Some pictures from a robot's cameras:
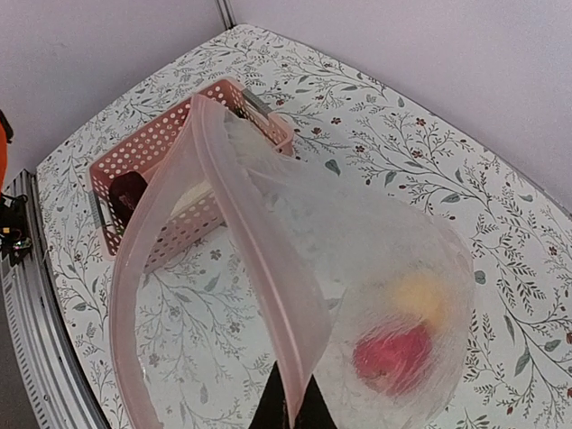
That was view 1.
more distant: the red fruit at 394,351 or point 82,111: Point 82,111
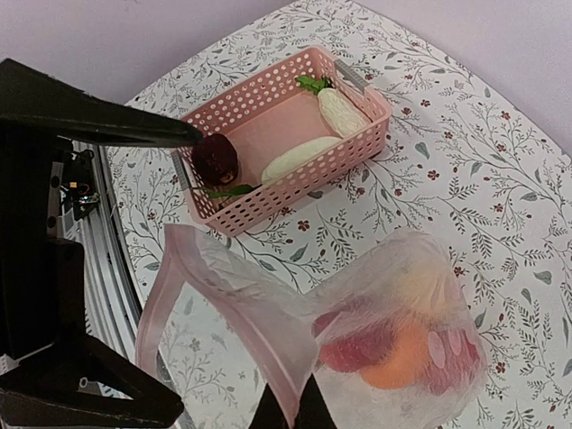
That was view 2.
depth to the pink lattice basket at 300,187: 41.2cm
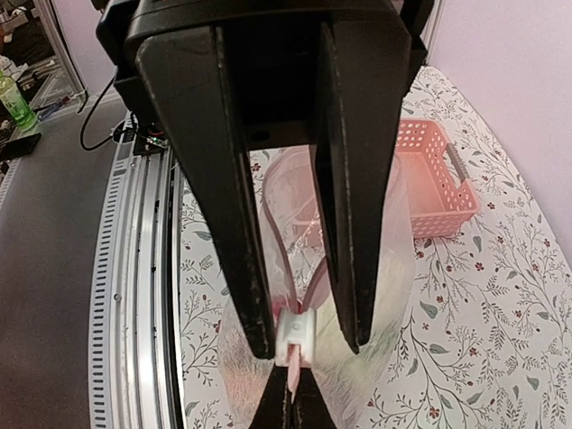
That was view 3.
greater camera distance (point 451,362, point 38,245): Point 38,245
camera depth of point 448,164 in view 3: 48.1cm
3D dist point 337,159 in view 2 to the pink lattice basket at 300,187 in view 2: 6.2cm
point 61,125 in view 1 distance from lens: 65.3cm
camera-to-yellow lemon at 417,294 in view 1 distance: 30.8cm
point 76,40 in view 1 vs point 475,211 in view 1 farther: Point 76,40 in view 1
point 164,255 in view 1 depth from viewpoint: 40.1cm
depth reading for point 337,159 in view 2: 39.9cm
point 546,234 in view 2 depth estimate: 32.1cm
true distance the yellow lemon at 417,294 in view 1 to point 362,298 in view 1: 6.2cm
